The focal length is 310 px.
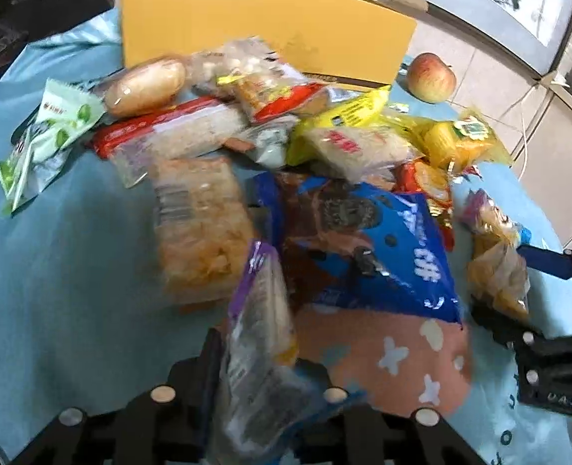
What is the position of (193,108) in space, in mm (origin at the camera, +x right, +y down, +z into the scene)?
(-70, -100, 222)

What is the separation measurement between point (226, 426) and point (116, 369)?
7.2 cm

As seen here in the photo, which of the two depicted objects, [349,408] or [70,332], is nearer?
[349,408]

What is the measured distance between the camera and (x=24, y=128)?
202 millimetres

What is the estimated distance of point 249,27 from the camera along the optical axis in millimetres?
249

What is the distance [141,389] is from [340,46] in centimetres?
35.4

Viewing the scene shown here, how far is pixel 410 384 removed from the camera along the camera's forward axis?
0.440ft

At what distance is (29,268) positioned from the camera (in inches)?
4.93

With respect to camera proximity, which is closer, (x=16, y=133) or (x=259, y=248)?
(x=259, y=248)

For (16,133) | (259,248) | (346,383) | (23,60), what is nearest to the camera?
(259,248)

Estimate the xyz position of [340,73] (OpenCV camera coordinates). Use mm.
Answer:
(69, -188, 325)

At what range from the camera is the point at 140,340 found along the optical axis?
12.0 centimetres

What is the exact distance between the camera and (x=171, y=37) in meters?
0.231

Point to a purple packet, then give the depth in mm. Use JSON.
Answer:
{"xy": [258, 342], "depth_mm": 89}

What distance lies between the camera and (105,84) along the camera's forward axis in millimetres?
183

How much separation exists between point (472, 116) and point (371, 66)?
0.152m

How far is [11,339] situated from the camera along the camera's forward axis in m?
0.098

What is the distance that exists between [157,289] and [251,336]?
73mm
